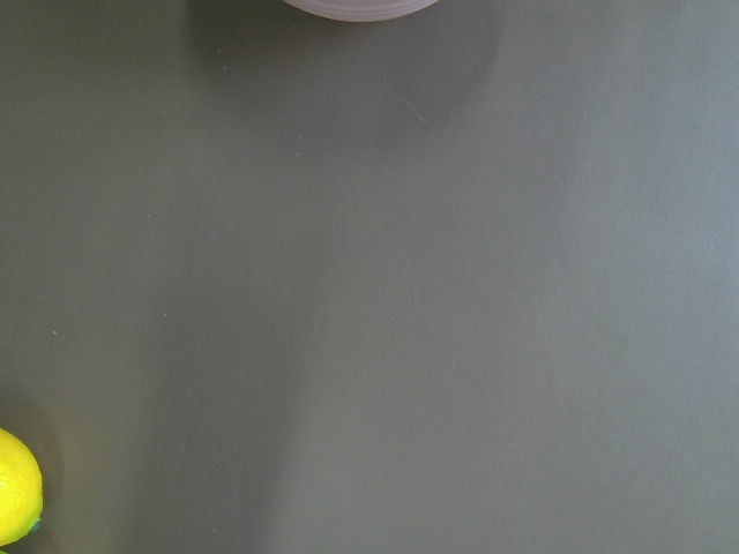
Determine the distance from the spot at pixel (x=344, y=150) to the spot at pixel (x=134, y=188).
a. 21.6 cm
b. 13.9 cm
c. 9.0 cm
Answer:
b
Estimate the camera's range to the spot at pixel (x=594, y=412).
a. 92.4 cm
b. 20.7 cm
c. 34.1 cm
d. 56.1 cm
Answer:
c
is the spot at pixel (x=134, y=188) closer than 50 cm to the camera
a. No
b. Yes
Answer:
b
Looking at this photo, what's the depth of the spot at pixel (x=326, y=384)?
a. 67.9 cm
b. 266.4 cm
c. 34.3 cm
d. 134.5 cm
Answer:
c
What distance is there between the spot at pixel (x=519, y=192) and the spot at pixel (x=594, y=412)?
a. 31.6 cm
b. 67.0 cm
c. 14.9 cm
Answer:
c
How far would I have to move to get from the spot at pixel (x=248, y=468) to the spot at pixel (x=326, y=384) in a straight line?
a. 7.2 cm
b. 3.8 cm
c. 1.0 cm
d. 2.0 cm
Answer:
a
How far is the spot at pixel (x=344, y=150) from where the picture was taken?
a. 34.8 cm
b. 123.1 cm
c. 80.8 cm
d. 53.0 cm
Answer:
a
